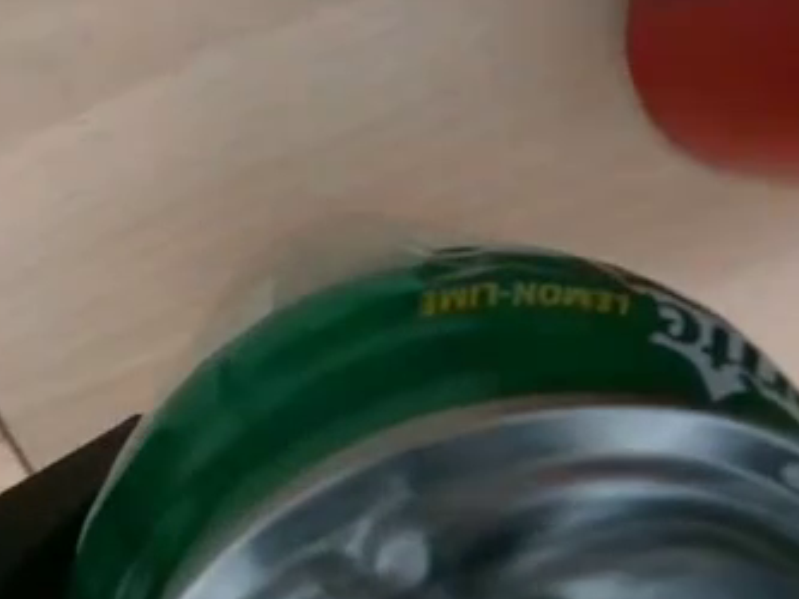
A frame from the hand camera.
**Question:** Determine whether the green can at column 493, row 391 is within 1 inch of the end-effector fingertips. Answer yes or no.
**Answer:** no

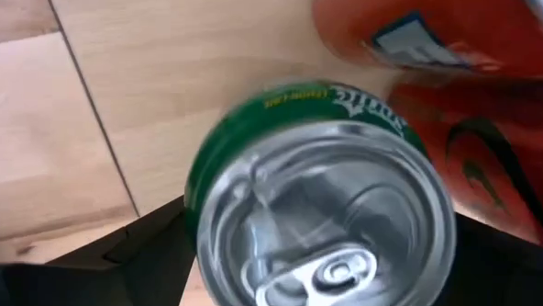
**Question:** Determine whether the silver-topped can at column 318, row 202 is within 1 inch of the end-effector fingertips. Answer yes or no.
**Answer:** no

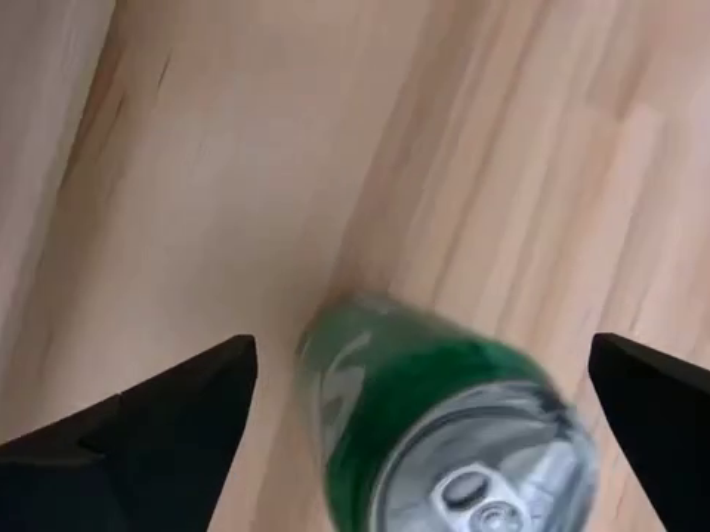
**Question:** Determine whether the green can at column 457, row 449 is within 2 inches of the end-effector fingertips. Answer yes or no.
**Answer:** yes

